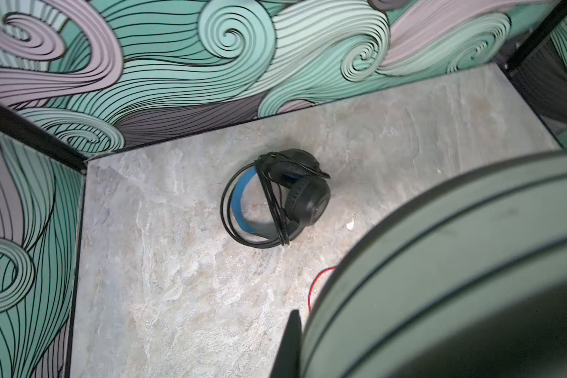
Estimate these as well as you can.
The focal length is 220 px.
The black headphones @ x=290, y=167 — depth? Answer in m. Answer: ~0.423m
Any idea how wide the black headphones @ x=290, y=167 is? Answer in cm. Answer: ~23.2cm
